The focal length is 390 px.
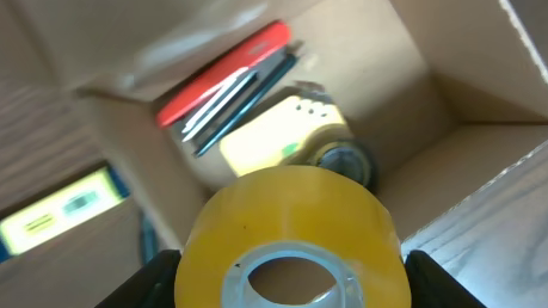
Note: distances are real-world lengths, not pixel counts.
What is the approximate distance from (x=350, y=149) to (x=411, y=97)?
0.214ft

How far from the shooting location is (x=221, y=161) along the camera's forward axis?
270 millimetres

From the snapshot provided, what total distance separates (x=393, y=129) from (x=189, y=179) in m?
0.144

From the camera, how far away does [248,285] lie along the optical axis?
8.9cm

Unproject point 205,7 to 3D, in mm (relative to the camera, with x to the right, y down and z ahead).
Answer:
(-30, -65, 171)

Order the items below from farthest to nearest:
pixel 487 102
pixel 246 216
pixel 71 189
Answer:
pixel 71 189, pixel 487 102, pixel 246 216

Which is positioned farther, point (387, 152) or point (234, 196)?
point (387, 152)

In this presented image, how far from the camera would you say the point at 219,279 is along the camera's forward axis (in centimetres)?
8.0

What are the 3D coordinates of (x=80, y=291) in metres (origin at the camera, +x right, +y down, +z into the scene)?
(-0.133, 0.095, 0.275)

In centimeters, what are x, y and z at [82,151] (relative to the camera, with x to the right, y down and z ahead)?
(-13.0, -0.2, 26.9)

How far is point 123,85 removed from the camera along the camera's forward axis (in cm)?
19.8

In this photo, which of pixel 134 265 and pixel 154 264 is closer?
pixel 154 264

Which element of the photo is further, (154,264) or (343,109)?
(343,109)

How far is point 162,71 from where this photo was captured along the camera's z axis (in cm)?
21.2

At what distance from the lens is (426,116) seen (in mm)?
272

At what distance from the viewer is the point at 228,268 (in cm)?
8.0

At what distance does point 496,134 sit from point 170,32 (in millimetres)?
186

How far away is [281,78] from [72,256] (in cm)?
18.8

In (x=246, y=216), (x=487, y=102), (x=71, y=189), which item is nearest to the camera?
(x=246, y=216)

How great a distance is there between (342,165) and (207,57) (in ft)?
0.355

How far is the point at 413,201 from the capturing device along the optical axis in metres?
0.214

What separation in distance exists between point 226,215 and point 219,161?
192mm

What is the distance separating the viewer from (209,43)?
8.36 inches
